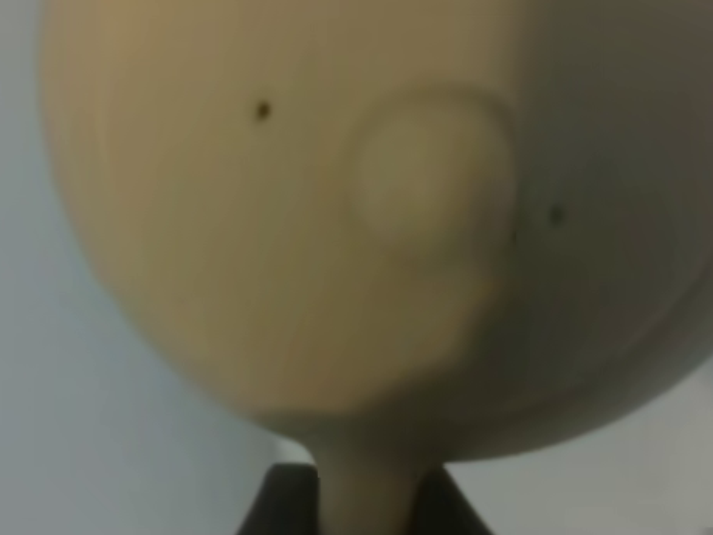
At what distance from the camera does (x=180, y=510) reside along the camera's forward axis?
1.263ft

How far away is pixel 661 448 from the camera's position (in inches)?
11.37

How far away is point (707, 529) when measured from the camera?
28.7 centimetres

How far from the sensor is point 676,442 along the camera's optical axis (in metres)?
0.284

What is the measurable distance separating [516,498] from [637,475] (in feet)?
0.178

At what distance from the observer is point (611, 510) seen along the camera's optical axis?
1.020ft

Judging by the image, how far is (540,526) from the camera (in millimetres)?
336

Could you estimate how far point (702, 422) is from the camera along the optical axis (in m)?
0.276

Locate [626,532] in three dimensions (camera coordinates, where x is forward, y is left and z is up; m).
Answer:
(0.309, -0.086, -0.084)

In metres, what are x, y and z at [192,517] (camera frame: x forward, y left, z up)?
(0.385, 0.067, -0.102)

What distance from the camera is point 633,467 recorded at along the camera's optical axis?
0.980ft

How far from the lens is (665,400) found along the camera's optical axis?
28.2cm

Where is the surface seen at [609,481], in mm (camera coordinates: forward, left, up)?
(307, -80, -68)

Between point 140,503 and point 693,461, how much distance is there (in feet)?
0.682
